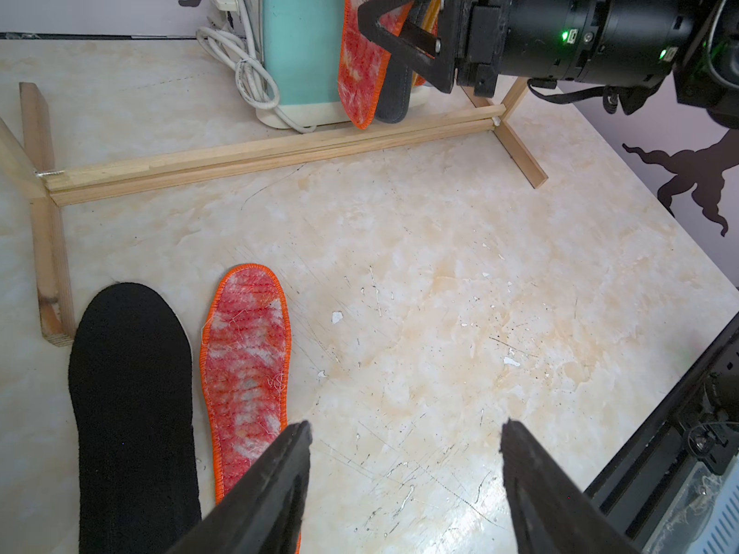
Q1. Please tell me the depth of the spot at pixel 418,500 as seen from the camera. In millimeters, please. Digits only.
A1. 276

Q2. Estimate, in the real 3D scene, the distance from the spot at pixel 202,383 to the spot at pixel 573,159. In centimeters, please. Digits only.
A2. 66.7

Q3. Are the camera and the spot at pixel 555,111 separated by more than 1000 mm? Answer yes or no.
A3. No

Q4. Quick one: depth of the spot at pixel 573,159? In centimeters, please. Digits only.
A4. 55.2

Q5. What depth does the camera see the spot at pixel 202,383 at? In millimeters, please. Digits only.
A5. 275

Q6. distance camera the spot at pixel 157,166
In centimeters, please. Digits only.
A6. 32.6

